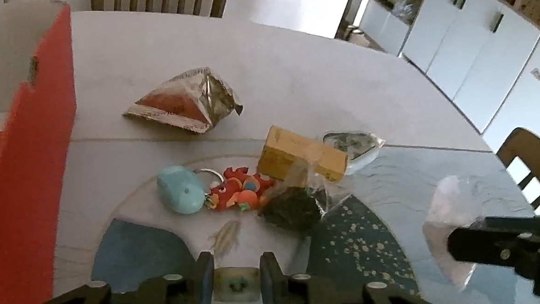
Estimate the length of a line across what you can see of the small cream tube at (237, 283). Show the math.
Real span ~ 1.4 cm
Edges: (237, 267), (237, 302)
Span in the image = 302 - 267 = 35 px
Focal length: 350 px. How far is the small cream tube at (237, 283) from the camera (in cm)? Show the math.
Distance = focal length * real span / span in the image = 350 * 1.4 / 35 = 14.0 cm
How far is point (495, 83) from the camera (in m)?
1.602
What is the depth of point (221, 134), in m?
0.318
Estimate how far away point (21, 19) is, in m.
0.219
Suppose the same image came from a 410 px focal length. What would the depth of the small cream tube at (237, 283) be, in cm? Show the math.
Distance = focal length * real span / span in the image = 410 * 1.4 / 35 = 16.4 cm
